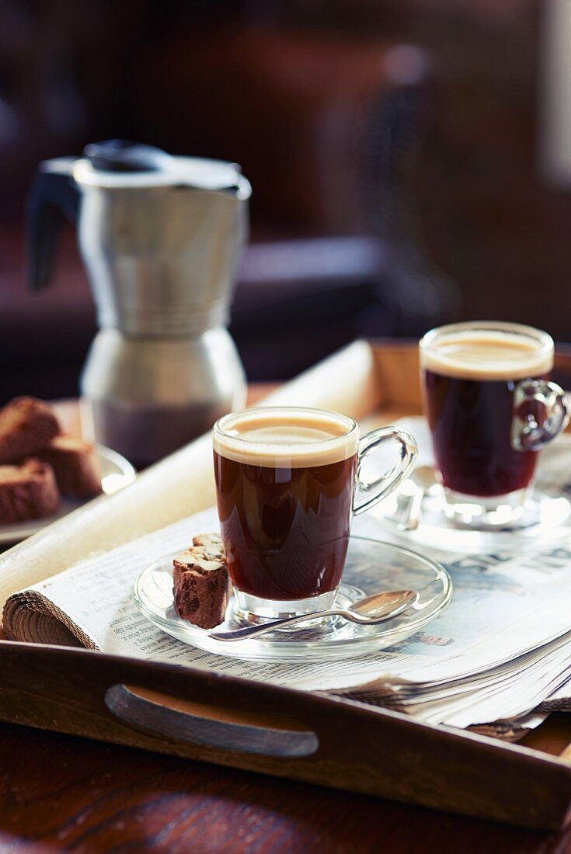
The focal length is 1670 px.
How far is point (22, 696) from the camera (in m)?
0.643
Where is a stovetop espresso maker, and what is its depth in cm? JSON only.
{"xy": [147, 286], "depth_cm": 97.7}
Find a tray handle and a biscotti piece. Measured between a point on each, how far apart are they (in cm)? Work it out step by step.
Tray handle: at (206, 727), depth ≈ 62.9 cm
Biscotti piece: at (200, 588), depth ≈ 68.8 cm
Gap in the image plane ≈ 4.7 cm
Depth gap = 68.8 - 62.9 = 5.9 cm
Distance = sqrt(gap in the image plane^2 + depth gap^2) = sqrt(4.7^2 + 5.9^2) = 7.5 cm
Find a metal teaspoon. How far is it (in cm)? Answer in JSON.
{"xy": [352, 614], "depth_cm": 69.0}
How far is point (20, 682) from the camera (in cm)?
64.0
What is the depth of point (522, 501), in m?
0.866
